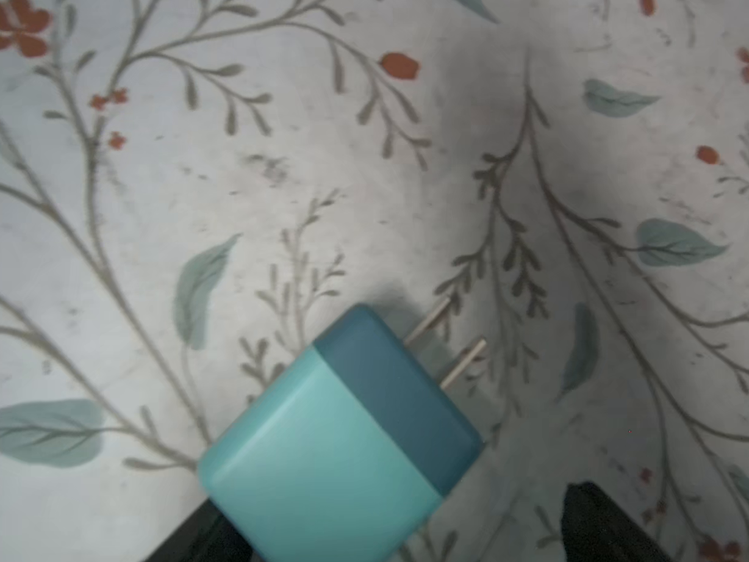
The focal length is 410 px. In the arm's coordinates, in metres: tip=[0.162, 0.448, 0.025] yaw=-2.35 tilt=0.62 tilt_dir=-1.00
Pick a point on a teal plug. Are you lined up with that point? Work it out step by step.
Teal plug: at (341, 457)
Spot straight below the gripper: (421, 506)
Gap right in the image ~ -0.018 m
Gap up in the image ~ 0.015 m
Image right, in the arm's axes = (cos(yaw), sin(yaw)) = (cos(-2.35), sin(-2.35)) = (-0.703, -0.711)
Image up, in the arm's axes = (-sin(yaw), cos(yaw)) = (0.711, -0.703)
Move = gap right * image right + gap up * image up = -0.018 * (-0.703, -0.711) + 0.015 * (0.711, -0.703) = (0.023, 0.002) m
Target = tip + move = (0.162, 0.448) + (0.023, 0.002) = (0.185, 0.450) m
Length of the move = sqrt(0.023**2 + 0.002**2) = 0.023 m
Lined up (within 0.02 m)? 0.023 >= 0.02, so no
